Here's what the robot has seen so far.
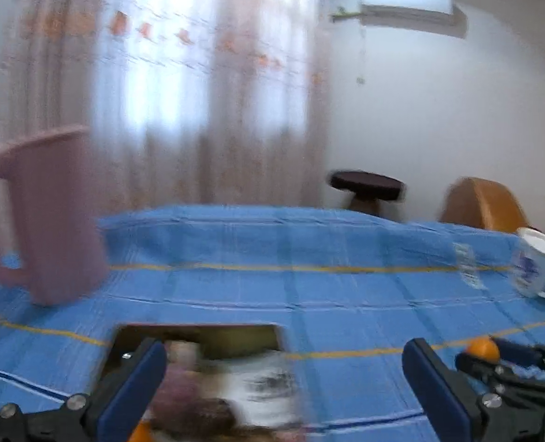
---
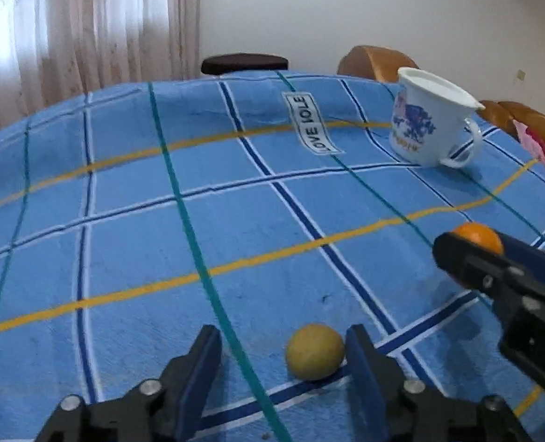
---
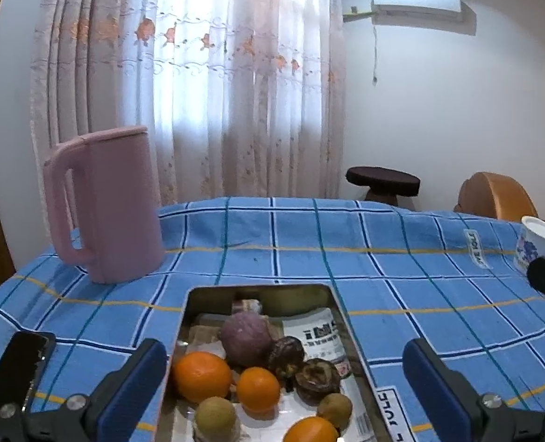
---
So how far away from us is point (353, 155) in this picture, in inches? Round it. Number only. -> 102
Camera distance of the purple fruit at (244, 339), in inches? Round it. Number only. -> 9
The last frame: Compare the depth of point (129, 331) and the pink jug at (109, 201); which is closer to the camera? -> point (129, 331)
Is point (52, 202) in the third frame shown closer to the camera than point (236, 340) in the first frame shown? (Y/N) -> N
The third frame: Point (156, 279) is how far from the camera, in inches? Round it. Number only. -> 15
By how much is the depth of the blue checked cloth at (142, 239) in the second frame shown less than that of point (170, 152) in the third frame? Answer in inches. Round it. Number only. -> 38
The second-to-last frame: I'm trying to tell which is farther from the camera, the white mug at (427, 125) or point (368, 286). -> white mug at (427, 125)
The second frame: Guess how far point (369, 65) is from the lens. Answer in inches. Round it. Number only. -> 44
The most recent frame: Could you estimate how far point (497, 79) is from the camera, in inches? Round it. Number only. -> 66
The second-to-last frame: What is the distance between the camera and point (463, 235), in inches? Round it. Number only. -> 5
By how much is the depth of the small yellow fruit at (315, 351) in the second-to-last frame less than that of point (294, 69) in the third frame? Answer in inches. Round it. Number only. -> 66
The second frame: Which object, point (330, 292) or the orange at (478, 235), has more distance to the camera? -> point (330, 292)
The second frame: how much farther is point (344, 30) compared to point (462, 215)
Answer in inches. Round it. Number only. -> 64
